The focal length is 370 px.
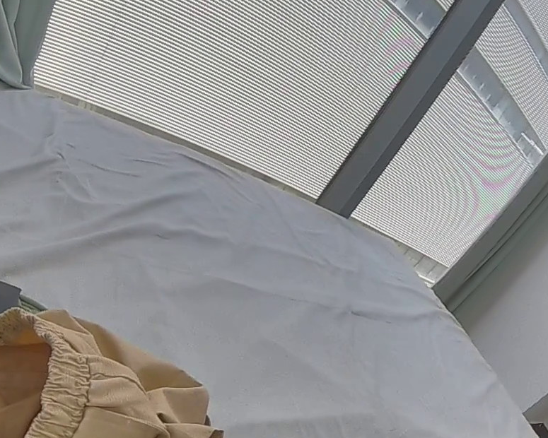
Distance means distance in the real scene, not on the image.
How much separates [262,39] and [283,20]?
3.79 inches

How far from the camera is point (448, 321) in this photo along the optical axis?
4.270 feet

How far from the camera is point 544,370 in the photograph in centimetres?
161.8

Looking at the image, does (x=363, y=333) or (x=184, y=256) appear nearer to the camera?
(x=184, y=256)

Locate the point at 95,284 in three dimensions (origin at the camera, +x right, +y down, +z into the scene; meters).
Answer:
(-0.242, 0.084, 0.456)

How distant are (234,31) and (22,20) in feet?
2.145

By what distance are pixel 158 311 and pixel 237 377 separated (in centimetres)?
14.5

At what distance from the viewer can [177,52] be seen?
1.153 m

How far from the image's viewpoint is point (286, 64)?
1.325m

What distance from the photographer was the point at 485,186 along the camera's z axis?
6.199ft

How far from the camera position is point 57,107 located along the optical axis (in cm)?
92.0

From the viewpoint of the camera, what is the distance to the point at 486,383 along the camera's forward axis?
1.023m

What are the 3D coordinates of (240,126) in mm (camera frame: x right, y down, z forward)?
(-123, -349, 1383)

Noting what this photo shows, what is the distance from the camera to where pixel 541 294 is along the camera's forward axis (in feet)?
5.779

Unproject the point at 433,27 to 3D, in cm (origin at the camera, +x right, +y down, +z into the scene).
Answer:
(67.1, -81.7, 144.5)

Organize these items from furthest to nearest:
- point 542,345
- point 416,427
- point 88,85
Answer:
point 542,345, point 88,85, point 416,427

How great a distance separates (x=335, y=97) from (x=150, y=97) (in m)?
0.718

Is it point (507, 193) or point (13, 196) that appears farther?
point (507, 193)

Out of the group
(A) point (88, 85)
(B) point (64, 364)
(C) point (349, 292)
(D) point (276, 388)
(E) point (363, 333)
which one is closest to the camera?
(B) point (64, 364)

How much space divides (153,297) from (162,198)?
1.100ft

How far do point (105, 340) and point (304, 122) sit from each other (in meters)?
1.293

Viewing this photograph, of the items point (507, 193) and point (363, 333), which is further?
point (507, 193)

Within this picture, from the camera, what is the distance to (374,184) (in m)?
1.641
